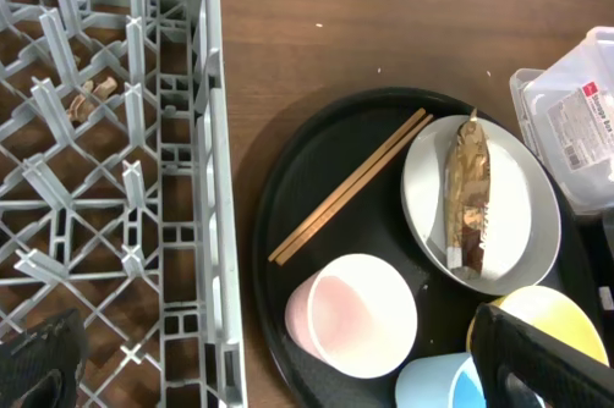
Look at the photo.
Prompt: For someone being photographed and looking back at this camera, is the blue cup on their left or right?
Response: left

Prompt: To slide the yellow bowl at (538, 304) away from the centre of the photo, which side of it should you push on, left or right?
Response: left

